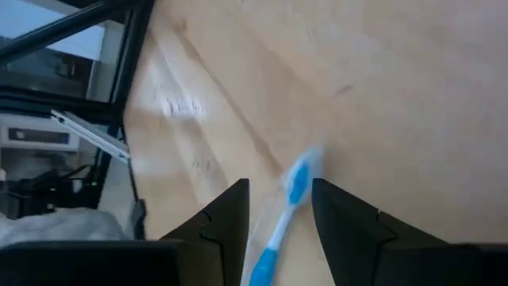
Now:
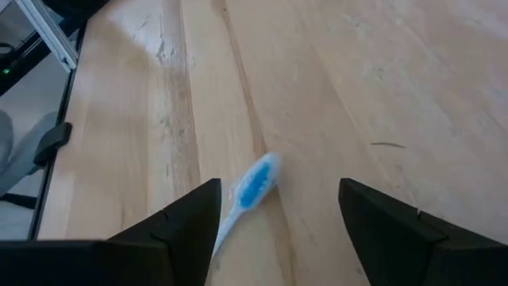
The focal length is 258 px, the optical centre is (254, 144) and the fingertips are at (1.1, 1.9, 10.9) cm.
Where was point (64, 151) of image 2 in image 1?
[147, 220]
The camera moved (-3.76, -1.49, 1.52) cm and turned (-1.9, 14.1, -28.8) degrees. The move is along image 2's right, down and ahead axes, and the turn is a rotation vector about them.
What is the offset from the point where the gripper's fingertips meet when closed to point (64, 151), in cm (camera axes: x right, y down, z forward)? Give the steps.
Same point in image 1: (147, 220)
Lens distortion: small
With the camera's turn undone = (147, 220) rotated by (1.9, -14.1, 28.8) degrees = (39, 135)
Shift in x = 39 - 64 = -25 px
Pixels from centre = 39 - 254 = -215 px
Depth = (focal length * move right - pixels from centre * move ahead) / shift = (258 * (-3.76) - (-215) * 1.52) / (-25) = (-970.08 - (-326.8)) / (-25) = -643.28 / (-25) = 25.7 cm
Right of the camera ~ -19.2 cm
Down from the camera ~ 0.7 cm
From the fingertips = (right, down, depth) - fingertips = (-19.2, 0.7, 25.7) - (1.1, 1.9, 10.9) = (-20.3, -1.2, 14.8) cm
Between the fingers? no
